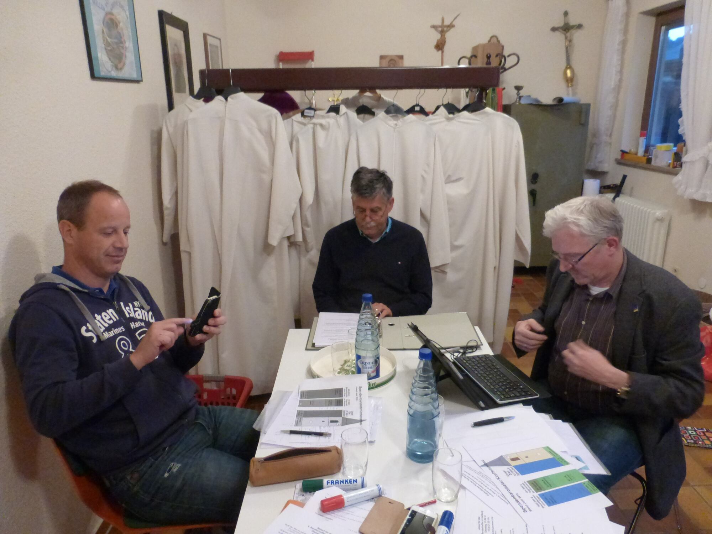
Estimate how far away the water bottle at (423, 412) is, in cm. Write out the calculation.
Opposite edges: (427, 348), (420, 463)
Actual size parallel to the image plane ≈ 28.5 cm
Size in pixels = √((427 − 420)² + (463 − 348)²) = 115 px
Focal length ≈ 510 px
Depth = focal length × actual size ÷ size in pixels = 510 × 28.5 ÷ 115 = 126.4 cm
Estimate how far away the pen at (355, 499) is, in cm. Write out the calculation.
Opposite edges: (319, 507), (382, 490)
Actual size parallel to the image plane ≈ 14.6 cm
Size in pixels = √((382 − 319)² + (507 − 490)²) = 65 px
Depth = focal length × actual size ÷ size in pixels = 510 × 14.6 ÷ 65 = 114.6 cm
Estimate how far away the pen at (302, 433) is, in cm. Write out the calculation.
Opposite edges: (280, 431), (330, 434)
Actual size parallel to the image plane ≈ 13.6 cm
Size in pixels = √((330 − 280)² + (434 − 431)²) = 50 px
Depth = focal length × actual size ÷ size in pixels = 510 × 13.6 ÷ 50 = 138.7 cm
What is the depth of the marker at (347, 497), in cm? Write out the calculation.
Opposite edges: (319, 507), (382, 490)
Actual size parallel to the image plane ≈ 14.6 cm
Size in pixels = √((382 − 319)² + (507 − 490)²) = 65 px
Depth = focal length × actual size ÷ size in pixels = 510 × 14.6 ÷ 65 = 114.6 cm
